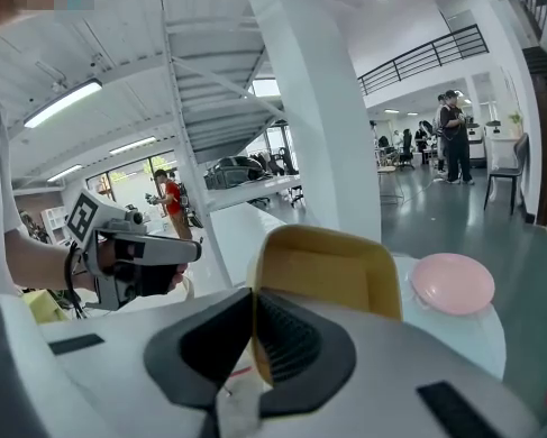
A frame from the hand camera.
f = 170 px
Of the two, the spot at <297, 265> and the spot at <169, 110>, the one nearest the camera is the spot at <297, 265>.
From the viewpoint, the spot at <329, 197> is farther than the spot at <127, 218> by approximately 40.7 centimeters.
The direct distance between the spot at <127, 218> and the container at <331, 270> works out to 26.7 centimeters.
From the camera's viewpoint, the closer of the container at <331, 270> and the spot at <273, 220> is the container at <331, 270>.
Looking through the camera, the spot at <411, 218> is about 179.0 centimeters away.
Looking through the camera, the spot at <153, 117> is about 275.0 centimeters away.
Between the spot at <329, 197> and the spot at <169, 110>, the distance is 390.6 centimeters.
